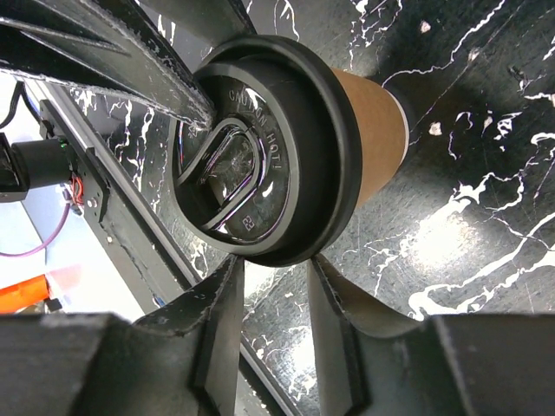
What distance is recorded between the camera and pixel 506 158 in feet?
0.510

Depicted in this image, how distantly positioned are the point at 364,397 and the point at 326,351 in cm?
2.5

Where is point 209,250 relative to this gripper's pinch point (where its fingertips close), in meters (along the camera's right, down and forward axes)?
(-0.068, 0.019, 0.182)

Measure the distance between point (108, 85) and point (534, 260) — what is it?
19.7cm

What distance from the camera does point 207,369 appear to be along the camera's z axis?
61mm

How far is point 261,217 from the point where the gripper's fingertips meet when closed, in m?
0.035

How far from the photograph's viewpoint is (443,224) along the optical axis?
18.1 centimetres

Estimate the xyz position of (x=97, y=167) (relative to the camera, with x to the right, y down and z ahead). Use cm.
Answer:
(-24.3, -5.8, 44.7)

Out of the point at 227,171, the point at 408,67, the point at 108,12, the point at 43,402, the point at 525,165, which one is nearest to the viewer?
the point at 43,402

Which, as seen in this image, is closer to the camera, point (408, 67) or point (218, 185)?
point (218, 185)

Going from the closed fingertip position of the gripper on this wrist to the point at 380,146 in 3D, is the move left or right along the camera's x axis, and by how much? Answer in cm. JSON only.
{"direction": "right", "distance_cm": 4.4}

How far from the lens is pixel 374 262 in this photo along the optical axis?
21.6 cm

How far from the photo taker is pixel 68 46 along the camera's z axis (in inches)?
4.28

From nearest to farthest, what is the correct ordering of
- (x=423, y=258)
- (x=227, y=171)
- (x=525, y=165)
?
(x=227, y=171) → (x=525, y=165) → (x=423, y=258)

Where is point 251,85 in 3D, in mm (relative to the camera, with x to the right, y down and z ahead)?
(-9, -39, 105)

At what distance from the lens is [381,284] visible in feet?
0.711

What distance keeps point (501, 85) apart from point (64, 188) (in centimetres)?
59.6

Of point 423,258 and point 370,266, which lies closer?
point 423,258

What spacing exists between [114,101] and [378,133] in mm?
338

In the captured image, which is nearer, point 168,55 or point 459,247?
point 168,55

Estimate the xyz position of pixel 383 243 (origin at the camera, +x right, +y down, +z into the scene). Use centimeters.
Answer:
(6.3, 1.9, 20.8)

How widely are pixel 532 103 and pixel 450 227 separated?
0.068 meters

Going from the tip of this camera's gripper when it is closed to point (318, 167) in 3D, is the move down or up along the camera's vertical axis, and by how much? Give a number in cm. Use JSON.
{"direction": "up", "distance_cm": 3.3}

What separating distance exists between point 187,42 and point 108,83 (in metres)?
0.179

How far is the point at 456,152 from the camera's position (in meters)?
0.168

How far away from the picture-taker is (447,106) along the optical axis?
0.165 m

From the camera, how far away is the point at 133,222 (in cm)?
41.9
